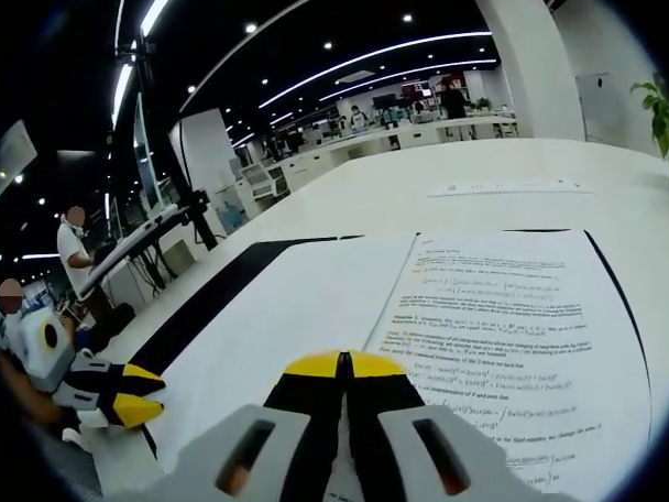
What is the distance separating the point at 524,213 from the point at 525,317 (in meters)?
0.170

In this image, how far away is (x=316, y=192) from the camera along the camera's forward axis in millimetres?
603

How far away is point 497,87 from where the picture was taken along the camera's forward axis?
3.865 m

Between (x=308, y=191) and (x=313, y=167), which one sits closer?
(x=308, y=191)

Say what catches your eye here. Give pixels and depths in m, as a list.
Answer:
- printed page (506, 314): 0.108 m
- blank sheet (297, 303): 0.200 m

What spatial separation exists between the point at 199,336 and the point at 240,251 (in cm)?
21.5

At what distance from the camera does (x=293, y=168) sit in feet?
8.770

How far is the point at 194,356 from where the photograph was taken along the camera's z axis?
0.178 m

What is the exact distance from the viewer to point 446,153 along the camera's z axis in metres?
0.581

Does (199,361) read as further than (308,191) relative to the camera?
No

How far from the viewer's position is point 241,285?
10.94 inches

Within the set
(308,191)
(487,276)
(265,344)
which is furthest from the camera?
(308,191)

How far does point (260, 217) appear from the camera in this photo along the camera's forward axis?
579 millimetres

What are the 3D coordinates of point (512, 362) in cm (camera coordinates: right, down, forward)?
(9.0, 5.7, 8.2)

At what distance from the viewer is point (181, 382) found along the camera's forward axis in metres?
0.148

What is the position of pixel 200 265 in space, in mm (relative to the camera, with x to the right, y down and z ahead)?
(-270, 30, 414)

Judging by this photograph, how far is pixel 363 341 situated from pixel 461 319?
0.062 meters

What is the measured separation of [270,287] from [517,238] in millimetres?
253
